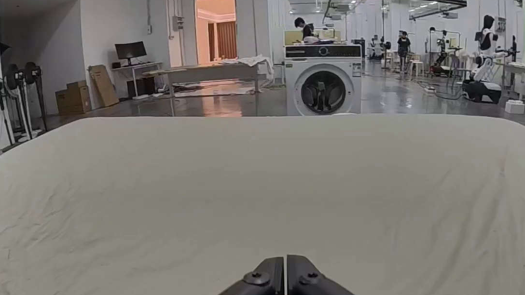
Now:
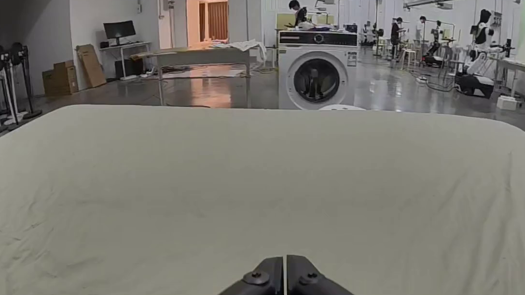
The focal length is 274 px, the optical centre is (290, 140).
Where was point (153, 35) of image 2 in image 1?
[163, 55]
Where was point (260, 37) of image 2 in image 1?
[268, 53]
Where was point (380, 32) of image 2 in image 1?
[387, 45]
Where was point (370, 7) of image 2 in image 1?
[376, 21]
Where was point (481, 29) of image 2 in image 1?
[485, 35]
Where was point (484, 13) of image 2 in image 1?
[487, 19]
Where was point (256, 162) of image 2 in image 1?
[258, 158]
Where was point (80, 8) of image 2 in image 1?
[91, 29]
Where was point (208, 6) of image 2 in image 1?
[216, 25]
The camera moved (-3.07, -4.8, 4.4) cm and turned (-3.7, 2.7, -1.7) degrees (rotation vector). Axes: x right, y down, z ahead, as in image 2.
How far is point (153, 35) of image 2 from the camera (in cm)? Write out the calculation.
Match in image 1: (163, 55)
Lens distortion: too large to triangulate
Depth by eye: about 580.5 cm
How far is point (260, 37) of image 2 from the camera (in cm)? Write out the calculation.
Match in image 1: (268, 53)
Lens distortion: too large to triangulate
Depth by eye: about 658.1 cm
